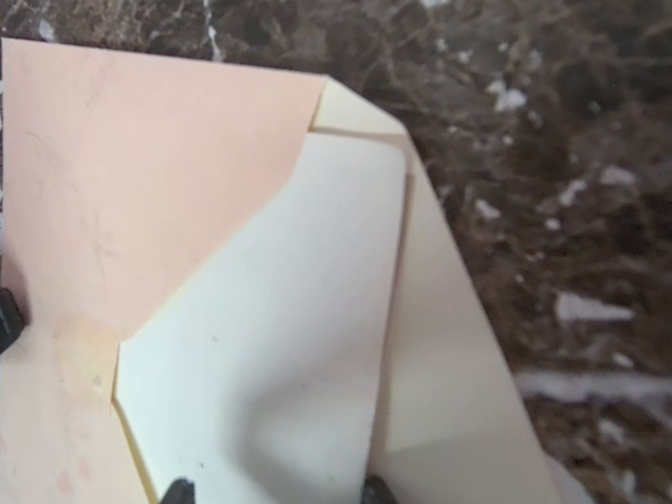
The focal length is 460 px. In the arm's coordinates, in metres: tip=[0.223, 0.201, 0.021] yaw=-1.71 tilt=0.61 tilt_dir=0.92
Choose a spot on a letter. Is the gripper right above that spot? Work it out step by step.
Letter: pixel (260, 333)
Going straight down, the gripper lands at: (292, 437)
Gap right in the image ≈ -0.009 m
Gap up in the image ≈ 0.021 m
Image right, in the arm's axes = (cos(yaw), sin(yaw)) = (cos(-1.71), sin(-1.71)) = (-0.139, -0.990)
Image up, in the arm's axes = (-sin(yaw), cos(yaw)) = (0.990, -0.139)
Move = gap right · image right + gap up · image up = -0.009 · (-0.139, -0.990) + 0.021 · (0.990, -0.139) = (0.022, 0.006) m
Target = tip + move = (0.223, 0.201) + (0.022, 0.006) = (0.245, 0.207) m
Length of the move = √(0.022² + 0.006²) = 0.023 m
Lined up (within 0.02 m)? 0.023 ≥ 0.02, so no
